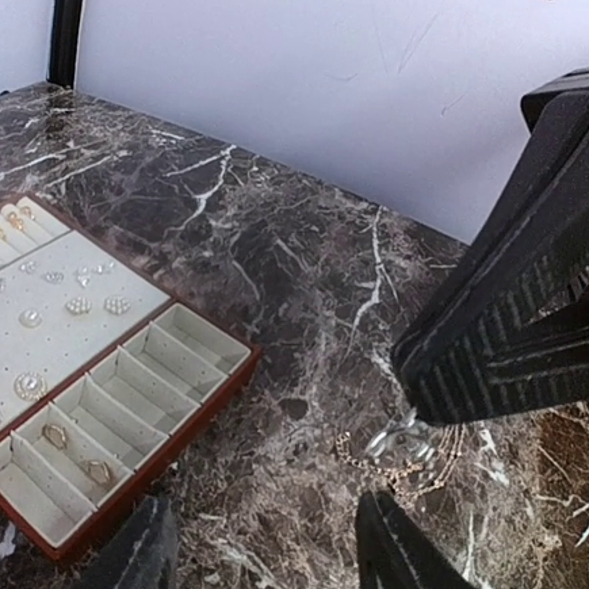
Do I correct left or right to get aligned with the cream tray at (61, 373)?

Left

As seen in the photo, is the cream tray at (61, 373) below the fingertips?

No

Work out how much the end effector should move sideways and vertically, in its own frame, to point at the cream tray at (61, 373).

Left 9.9 cm; down 4.6 cm

